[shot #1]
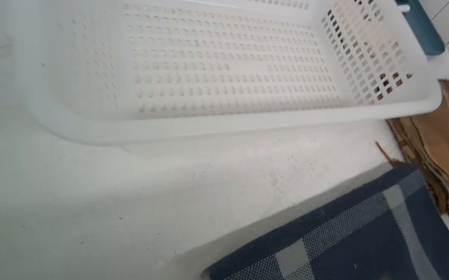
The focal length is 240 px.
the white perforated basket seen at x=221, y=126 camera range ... 15 cm
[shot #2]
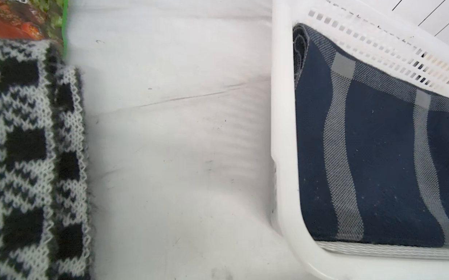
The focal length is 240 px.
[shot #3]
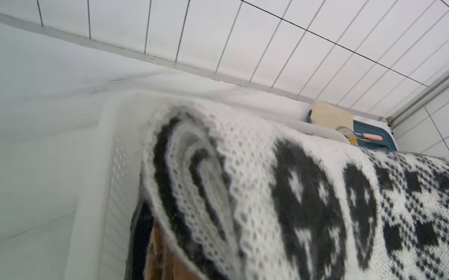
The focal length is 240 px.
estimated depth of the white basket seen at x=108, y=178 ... 24 cm
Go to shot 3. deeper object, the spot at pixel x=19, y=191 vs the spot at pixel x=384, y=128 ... The spot at pixel x=384, y=128
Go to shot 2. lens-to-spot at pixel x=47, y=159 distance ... 17 cm
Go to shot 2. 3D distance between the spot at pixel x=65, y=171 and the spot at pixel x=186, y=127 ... 10 cm
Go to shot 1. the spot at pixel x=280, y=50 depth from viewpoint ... 35 cm
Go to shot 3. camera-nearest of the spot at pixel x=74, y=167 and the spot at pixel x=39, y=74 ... The spot at pixel x=74, y=167
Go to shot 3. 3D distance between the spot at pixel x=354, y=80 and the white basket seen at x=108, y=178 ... 58 cm
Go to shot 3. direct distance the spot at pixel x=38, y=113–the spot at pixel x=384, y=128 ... 79 cm
